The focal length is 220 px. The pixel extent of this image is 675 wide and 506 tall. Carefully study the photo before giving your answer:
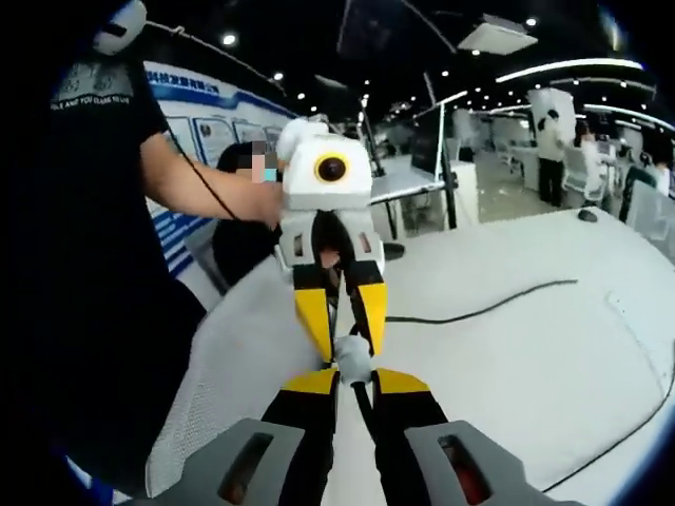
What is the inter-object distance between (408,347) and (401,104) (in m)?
5.126

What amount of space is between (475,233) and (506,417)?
53.6 cm

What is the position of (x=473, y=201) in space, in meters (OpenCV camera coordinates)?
(1.177, -0.565, 1.807)

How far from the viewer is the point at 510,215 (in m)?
2.144

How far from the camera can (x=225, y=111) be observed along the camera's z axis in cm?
164.7

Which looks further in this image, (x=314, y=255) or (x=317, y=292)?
(x=314, y=255)

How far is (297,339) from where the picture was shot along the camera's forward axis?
351mm

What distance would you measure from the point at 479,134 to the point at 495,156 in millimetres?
719

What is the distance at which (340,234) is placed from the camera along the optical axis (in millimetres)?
193

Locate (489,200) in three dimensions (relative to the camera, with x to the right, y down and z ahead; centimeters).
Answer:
(205.1, -88.3, 266.3)

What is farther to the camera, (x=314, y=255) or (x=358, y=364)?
(x=314, y=255)

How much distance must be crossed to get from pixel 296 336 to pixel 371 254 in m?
0.242

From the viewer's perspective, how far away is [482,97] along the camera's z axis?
133.70 inches

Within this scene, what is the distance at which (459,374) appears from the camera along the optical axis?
0.838 feet

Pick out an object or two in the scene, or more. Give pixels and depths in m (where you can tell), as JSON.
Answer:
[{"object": "gland", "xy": [353, 359], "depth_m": 0.113}, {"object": "thin black cable", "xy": [366, 405]}]

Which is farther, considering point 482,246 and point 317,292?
point 482,246

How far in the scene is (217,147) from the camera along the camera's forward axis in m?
1.618

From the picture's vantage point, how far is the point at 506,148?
3.278m
